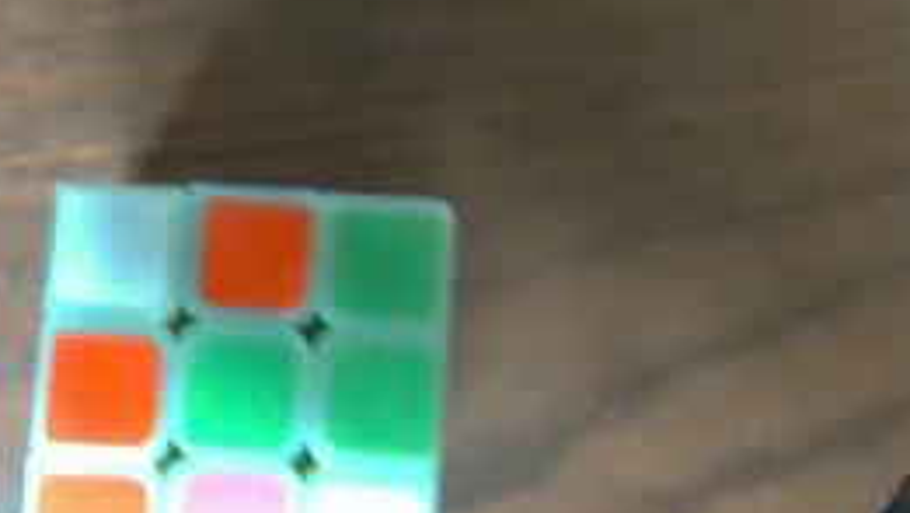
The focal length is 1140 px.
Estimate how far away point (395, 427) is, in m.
0.15
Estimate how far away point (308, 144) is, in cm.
21.5
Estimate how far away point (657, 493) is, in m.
0.21
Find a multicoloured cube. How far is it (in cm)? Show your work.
Location: (245, 305)
Opposite edges: (35, 385), (442, 412)
Span in the image = √((442 − 35)² + (412 − 385)²) = 408 px
True span ≈ 5.5 cm
Depth = focal length × true span / span in the image = 1140 × 5.5 / 408 = 15.4 cm
